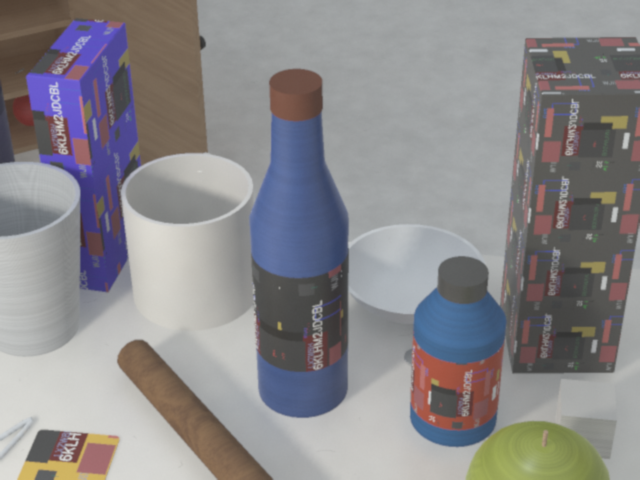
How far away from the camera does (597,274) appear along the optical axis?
0.81 meters

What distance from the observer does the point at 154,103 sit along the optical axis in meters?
2.50

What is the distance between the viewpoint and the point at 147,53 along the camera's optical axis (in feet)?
8.02

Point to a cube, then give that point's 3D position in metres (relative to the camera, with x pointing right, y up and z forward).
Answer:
[589, 412], at (0.165, -0.106, 0.777)

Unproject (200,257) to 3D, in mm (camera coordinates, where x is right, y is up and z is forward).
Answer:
(-81, -12, 858)

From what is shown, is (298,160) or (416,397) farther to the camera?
(416,397)

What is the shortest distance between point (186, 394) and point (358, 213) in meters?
1.71

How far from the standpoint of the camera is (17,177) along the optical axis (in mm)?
874

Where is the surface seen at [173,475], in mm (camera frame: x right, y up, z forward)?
(-90, -145, 783)

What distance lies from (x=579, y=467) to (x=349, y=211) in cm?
183.2

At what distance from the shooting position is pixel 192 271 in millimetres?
864

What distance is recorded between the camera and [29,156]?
268.6 centimetres

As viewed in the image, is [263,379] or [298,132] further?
[263,379]

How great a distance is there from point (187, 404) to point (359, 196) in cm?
177.3

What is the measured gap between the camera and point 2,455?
0.80m

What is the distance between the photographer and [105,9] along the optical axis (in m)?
2.49

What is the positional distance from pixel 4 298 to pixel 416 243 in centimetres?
30.2

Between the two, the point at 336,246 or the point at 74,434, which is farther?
the point at 74,434

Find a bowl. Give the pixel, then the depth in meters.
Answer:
(400,267), 0.942 meters
